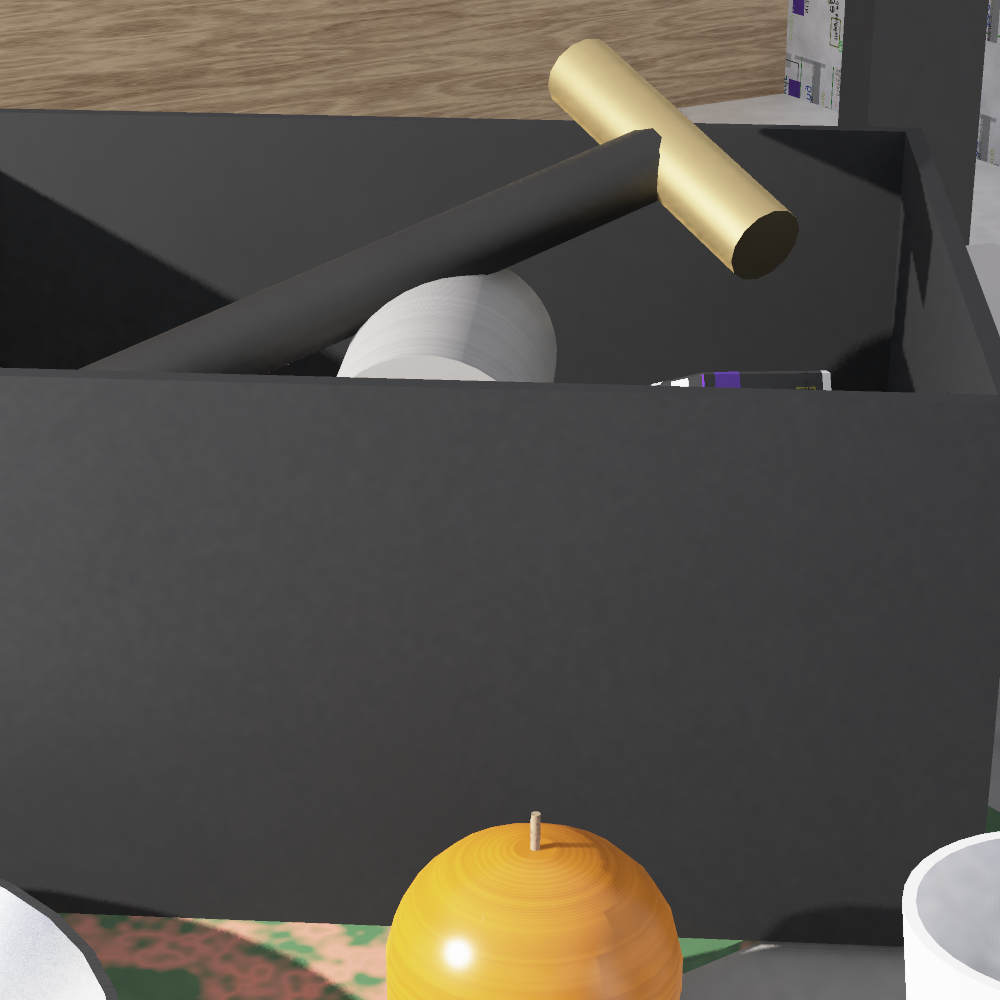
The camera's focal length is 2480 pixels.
From the lens, the hammer near (503,228) is about 800 mm away.
From the lens, the spot at pixel (572,437) is about 671 mm away.
From the lens, the spot at pixel (34,218) is about 965 mm away.
From the lens, the spot at pixel (731,308) is about 961 mm away.
